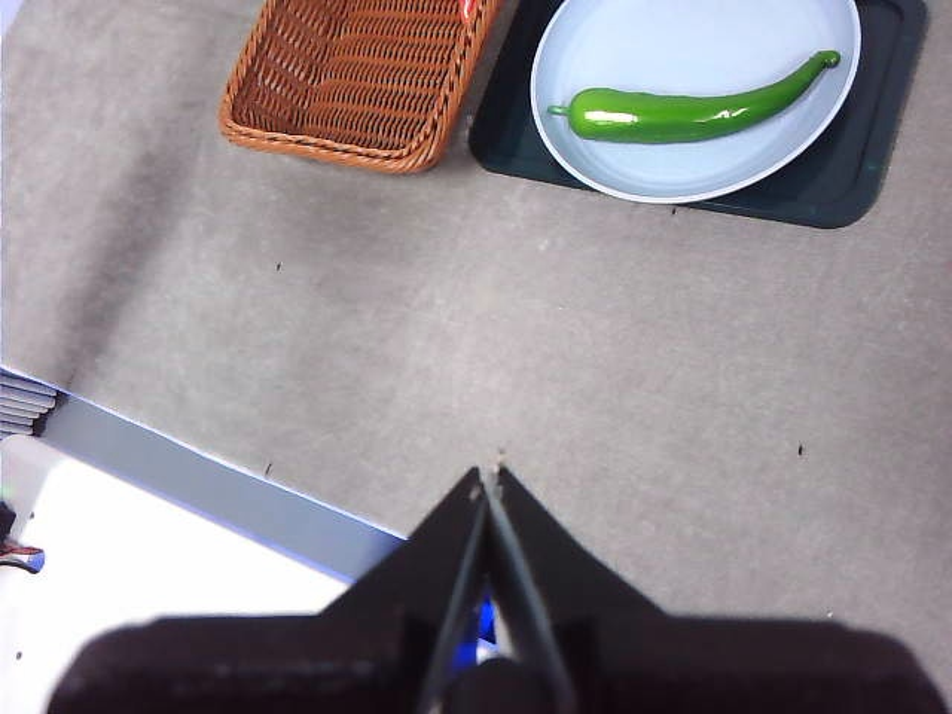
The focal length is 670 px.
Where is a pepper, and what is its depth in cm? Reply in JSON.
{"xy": [692, 113], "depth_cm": 40.9}
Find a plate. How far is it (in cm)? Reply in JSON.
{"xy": [625, 51], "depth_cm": 46.1}
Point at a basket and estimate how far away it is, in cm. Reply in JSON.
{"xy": [359, 76], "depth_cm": 53.7}
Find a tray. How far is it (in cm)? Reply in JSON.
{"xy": [878, 121], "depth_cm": 39.9}
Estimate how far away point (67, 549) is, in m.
0.522
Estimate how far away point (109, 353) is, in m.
0.565
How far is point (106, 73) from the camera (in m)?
0.666
